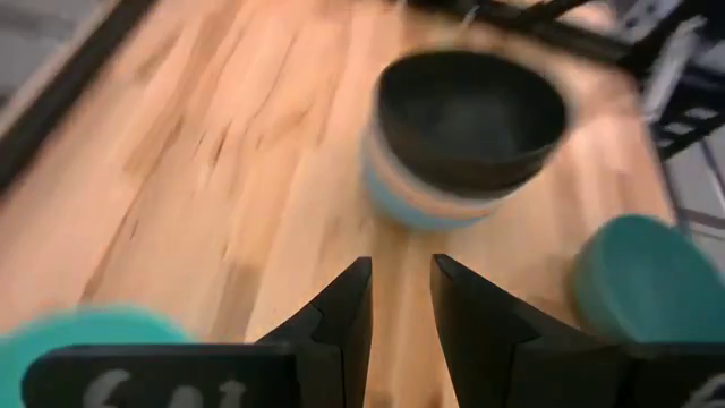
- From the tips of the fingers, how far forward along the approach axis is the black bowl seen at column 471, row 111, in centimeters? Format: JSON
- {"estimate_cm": 23.3}
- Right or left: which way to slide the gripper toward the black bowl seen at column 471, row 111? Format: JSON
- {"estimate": "right"}
